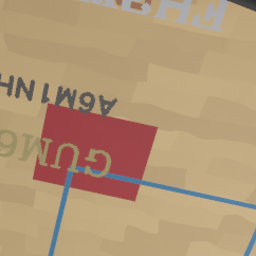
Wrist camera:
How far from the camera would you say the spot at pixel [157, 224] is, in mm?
285 mm
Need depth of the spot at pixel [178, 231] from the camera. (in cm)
28.7 cm
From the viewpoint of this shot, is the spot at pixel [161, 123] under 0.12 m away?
No
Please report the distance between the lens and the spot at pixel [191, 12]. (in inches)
9.2 in
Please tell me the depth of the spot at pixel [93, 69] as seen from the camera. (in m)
0.245 m
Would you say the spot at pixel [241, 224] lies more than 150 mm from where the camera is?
Yes
